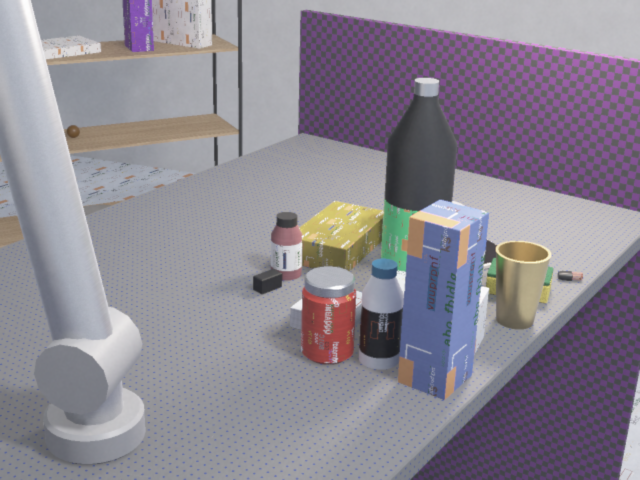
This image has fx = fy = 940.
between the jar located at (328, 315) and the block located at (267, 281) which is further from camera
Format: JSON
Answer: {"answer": "block"}
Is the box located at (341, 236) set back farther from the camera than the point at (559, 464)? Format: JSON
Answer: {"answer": false}
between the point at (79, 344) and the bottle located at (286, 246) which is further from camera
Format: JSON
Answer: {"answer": "bottle located at (286, 246)"}
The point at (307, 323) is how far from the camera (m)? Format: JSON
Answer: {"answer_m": 1.114}
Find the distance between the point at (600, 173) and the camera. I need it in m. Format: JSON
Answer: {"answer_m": 1.647}
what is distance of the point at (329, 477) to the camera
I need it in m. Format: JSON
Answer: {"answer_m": 0.931}
